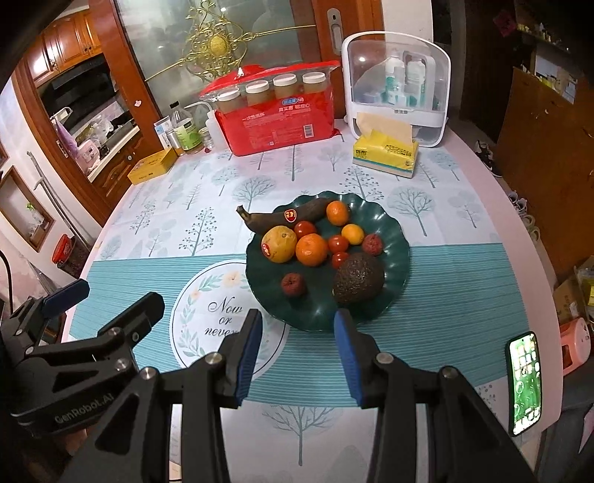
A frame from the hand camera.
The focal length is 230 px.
Q1. Which direction, left or right, must x grow across the image so that the blackened banana gets a smaller x than the yellow tissue pack?
A1. Right

Q2. Which statement about distance from the camera is false: the yellow tissue pack is nearer or the dark avocado is nearer?
A2. The yellow tissue pack is nearer

Q3. In a depth visualization where nearer surfaces are drawn brighter, which would appear darker, the yellow tissue pack or the dark avocado?
A3. The yellow tissue pack

Q4. If I stand where the camera is, which way do I move my hand to go from the yellow tissue pack to the yellow apple, left or right?
A4. Left

